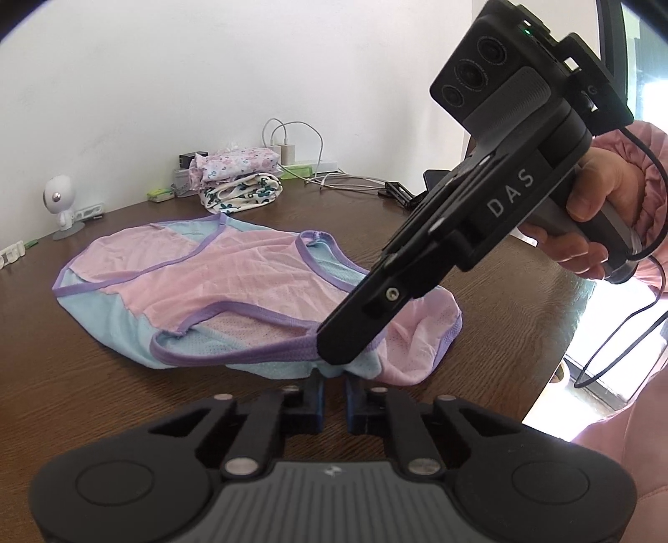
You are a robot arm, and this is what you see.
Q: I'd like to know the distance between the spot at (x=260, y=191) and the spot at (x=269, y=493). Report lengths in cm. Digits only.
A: 56.4
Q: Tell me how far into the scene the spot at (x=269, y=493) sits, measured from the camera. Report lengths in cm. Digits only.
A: 4.9
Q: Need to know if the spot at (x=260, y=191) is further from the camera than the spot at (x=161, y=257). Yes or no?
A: yes
